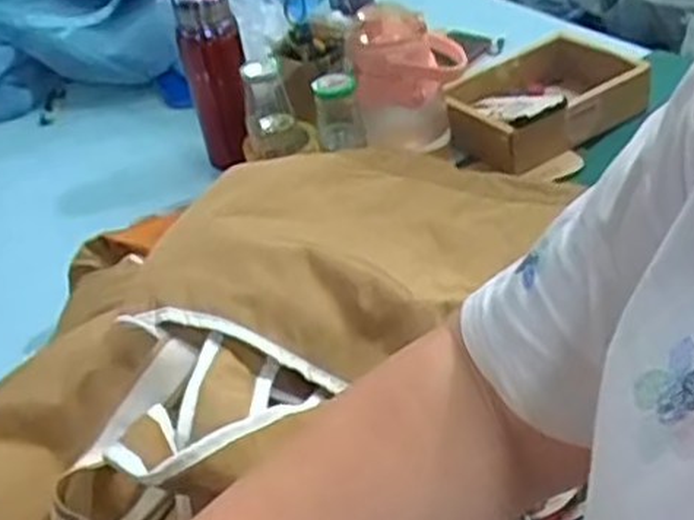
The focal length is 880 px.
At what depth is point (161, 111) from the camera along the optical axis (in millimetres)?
1311

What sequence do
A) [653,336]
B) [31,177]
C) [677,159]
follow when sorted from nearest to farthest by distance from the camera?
[653,336], [677,159], [31,177]

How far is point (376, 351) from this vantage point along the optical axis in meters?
0.668

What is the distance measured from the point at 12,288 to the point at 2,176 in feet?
0.580

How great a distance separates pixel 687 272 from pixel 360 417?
0.162 m

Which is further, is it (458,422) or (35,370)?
(35,370)

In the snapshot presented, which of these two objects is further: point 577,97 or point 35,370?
point 577,97

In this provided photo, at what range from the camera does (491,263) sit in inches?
29.98

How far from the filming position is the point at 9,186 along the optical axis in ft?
4.101

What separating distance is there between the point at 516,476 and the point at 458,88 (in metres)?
0.797

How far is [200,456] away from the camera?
53.8 centimetres

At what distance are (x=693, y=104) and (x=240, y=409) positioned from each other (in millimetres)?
401

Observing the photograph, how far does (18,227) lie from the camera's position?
1268 mm

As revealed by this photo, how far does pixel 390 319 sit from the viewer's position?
2.202 feet

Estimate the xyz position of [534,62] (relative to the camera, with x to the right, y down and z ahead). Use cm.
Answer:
(26.7, -28.3, 125.1)

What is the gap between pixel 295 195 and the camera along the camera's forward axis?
32.33 inches

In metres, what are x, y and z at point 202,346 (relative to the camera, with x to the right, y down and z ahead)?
(-0.109, 0.066, 0.672)

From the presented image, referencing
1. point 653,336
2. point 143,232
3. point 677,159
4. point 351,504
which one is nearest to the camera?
point 653,336

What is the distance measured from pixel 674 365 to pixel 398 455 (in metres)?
0.138

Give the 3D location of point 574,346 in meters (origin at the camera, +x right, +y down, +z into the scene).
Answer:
(0.090, 0.034, 0.348)

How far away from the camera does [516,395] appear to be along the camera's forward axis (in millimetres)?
365

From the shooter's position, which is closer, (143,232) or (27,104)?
(143,232)

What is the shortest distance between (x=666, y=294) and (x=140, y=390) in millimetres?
464
